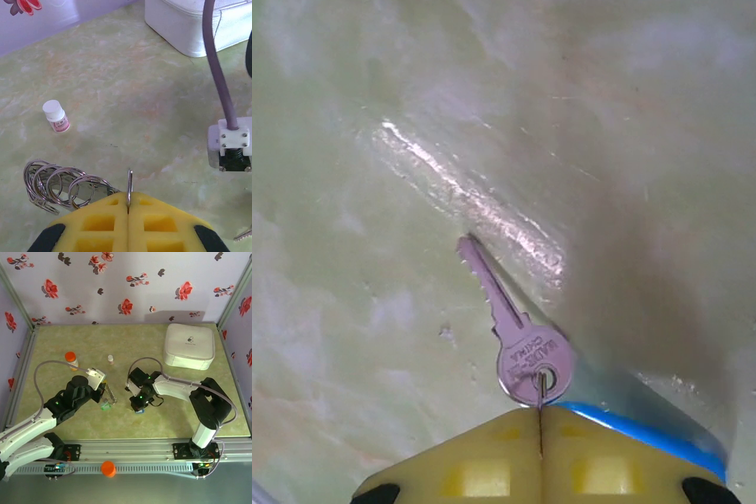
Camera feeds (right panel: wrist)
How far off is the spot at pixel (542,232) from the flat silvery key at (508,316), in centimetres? About 2.3 centimetres.
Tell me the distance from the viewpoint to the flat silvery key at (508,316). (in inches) About 4.3 inches.
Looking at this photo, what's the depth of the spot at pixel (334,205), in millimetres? About 122 millimetres.
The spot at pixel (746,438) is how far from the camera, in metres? About 0.099 metres.
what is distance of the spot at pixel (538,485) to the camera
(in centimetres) About 6.3 centimetres.
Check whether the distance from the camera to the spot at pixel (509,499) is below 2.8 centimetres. No.
